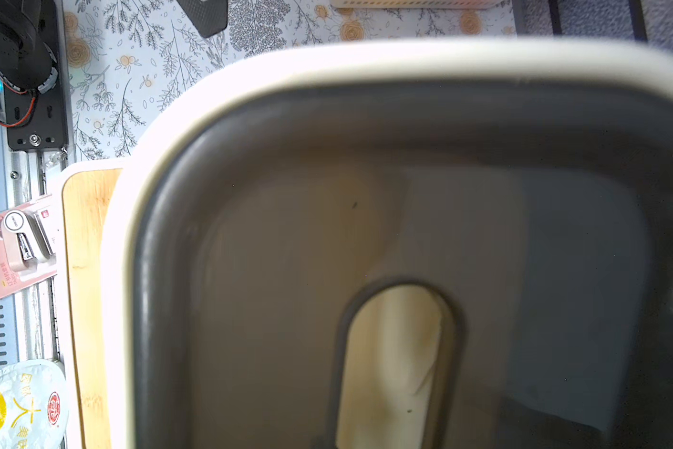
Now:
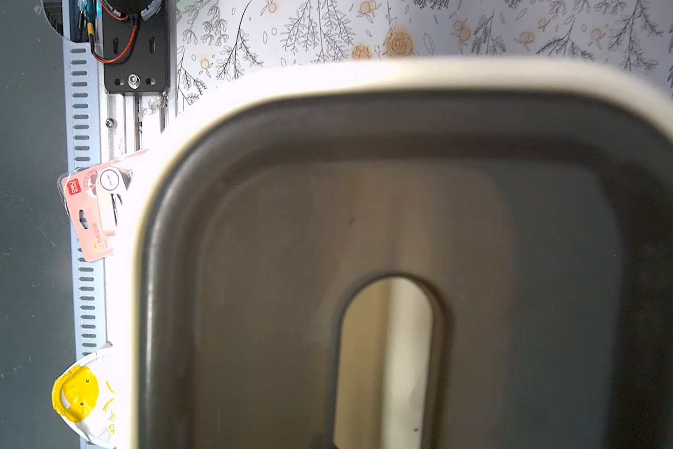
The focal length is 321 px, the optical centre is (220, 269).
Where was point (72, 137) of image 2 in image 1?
out of view
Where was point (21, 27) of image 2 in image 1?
out of view
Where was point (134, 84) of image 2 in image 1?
[35, 142]
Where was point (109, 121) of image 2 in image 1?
[14, 174]
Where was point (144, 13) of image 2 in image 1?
[41, 88]
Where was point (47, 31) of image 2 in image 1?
out of view
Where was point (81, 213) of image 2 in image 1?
out of view
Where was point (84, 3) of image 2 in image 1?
out of view
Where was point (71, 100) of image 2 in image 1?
out of view
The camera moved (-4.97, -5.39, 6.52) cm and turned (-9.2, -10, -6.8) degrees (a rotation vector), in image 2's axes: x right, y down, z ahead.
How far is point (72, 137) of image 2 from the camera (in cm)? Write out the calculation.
Same point in image 1: out of view, so can't triangulate
Depth ~ 37.3 cm
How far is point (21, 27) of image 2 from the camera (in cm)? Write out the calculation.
Same point in image 1: out of view, so can't triangulate
Depth ~ 36.5 cm
